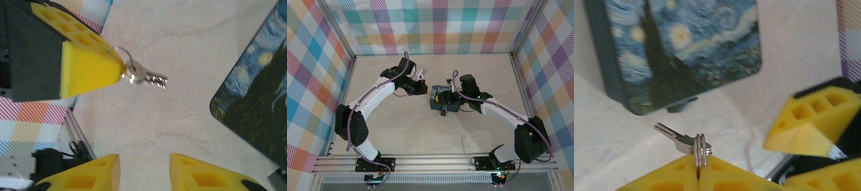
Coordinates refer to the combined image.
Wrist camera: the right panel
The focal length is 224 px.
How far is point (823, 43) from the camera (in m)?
0.521
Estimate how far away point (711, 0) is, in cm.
21.9
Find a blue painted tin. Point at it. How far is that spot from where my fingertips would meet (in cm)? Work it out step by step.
Where the fingertips would meet: pixel (698, 168), depth ≈ 9.3 cm
Blue painted tin: pixel (677, 20), depth ≈ 19.8 cm
Forward = object depth − fingertip depth = 19.8 − 9.3 = 10.5 cm
Right of the fingertips ≈ -1.8 cm
Down from the fingertips ≈ -9.1 cm
Distance = √(forward² + right² + down²) = √(10.5² + (-1.8)² + (-9.1)²) = 14.0 cm
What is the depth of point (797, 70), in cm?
46.2
